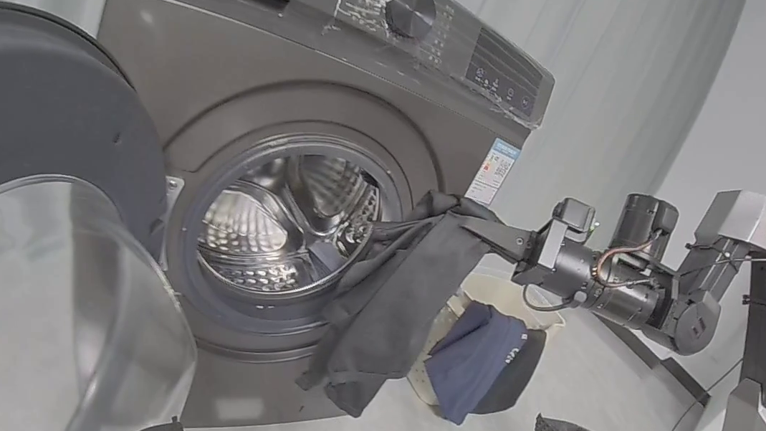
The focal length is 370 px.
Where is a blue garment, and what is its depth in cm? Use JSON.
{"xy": [483, 341], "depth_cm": 81.9}
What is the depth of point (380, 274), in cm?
39.3
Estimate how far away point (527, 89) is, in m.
0.490
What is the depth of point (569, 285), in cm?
32.8
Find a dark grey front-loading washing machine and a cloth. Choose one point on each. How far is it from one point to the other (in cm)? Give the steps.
Dark grey front-loading washing machine: at (311, 85), depth ≈ 39.7 cm
Cloth: at (416, 261), depth ≈ 37.4 cm
Difference in the image plane ≈ 22.4 cm
Depth difference = 39.7 - 37.4 = 2.3 cm
Total distance = sqrt(difference in the image plane^2 + depth difference^2) = sqrt(22.4^2 + 2.3^2) = 22.5 cm
